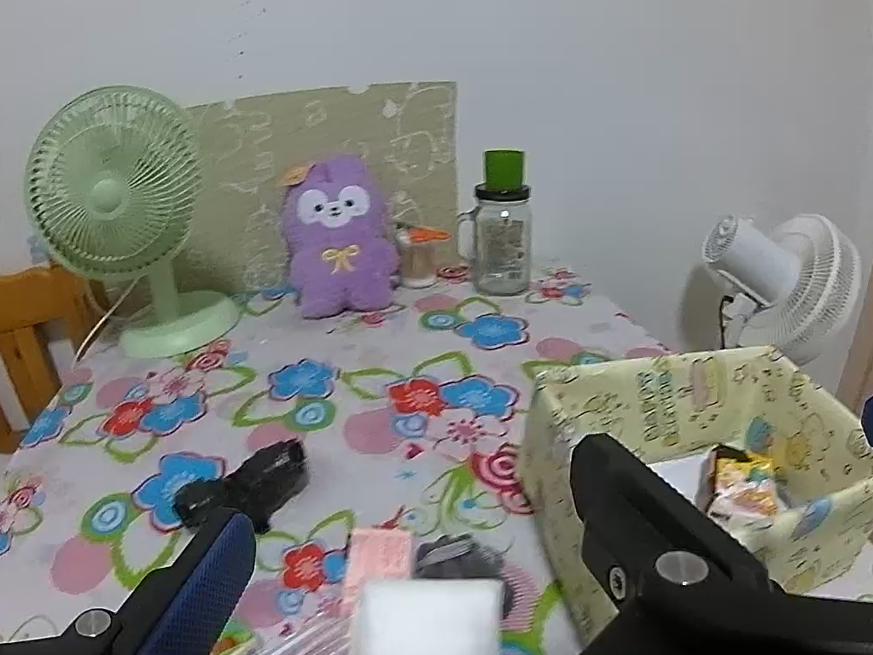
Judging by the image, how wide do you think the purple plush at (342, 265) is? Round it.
~13 centimeters
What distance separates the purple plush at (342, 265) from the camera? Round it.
~62 centimeters
